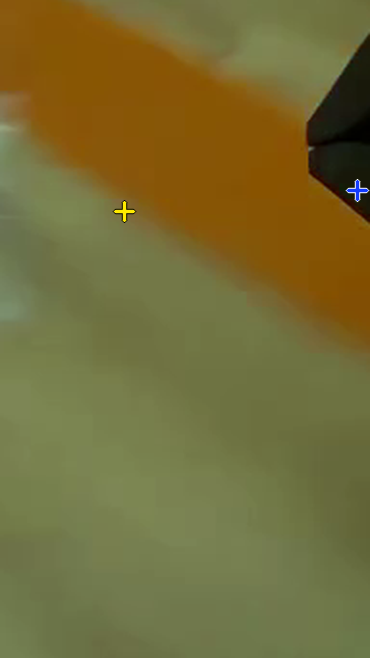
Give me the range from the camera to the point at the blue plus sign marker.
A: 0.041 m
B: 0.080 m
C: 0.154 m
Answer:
B
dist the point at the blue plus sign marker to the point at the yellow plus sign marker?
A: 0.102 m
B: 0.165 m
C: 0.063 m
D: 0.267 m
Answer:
D
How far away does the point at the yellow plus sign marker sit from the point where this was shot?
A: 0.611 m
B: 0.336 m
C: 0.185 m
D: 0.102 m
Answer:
B
